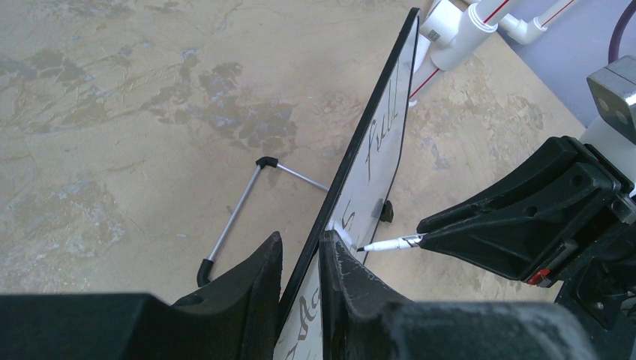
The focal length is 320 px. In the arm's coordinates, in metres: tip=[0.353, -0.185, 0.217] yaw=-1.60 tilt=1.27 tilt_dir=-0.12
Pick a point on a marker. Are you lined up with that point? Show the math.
Marker: pixel (407, 241)
Spot straight below the gripper: (305, 235)
Gap right in the picture ≈ 0.109 m
Gap up in the picture ≈ 0.025 m
Picture right, in the arm's axes = (cos(yaw), sin(yaw)) = (cos(-1.60), sin(-1.60)) = (-0.029, -1.000)
Picture up, in the arm's axes = (-sin(yaw), cos(yaw)) = (1.000, -0.029)
Move = gap right * picture right + gap up * picture up = 0.109 * (-0.029, -1.000) + 0.025 * (1.000, -0.029) = (0.022, -0.110) m
New position = tip + move = (0.353, -0.185) + (0.022, -0.110) = (0.375, -0.295) m
Distance to move = sqrt(0.022^2 + (-0.110)^2) = 0.112 m
Lined up (within 0.02 m)? 0.112 >= 0.02, so no
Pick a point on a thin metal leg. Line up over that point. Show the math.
Thin metal leg: pixel (316, 184)
Spot straight below the gripper: (305, 235)
Gap right in the picture ≈ 0.064 m
Gap up in the picture ≈ 0.117 m
Picture right, in the arm's axes = (cos(yaw), sin(yaw)) = (cos(-1.60), sin(-1.60)) = (-0.029, -1.000)
Picture up, in the arm's axes = (-sin(yaw), cos(yaw)) = (1.000, -0.029)
Move = gap right * picture right + gap up * picture up = 0.064 * (-0.029, -1.000) + 0.117 * (1.000, -0.029) = (0.115, -0.067) m
New position = tip + move = (0.353, -0.185) + (0.115, -0.067) = (0.468, -0.252) m
Distance to move = sqrt(0.115^2 + (-0.067)^2) = 0.133 m
Lined up before moving (within 0.02 m)? 0.133 >= 0.02, so no
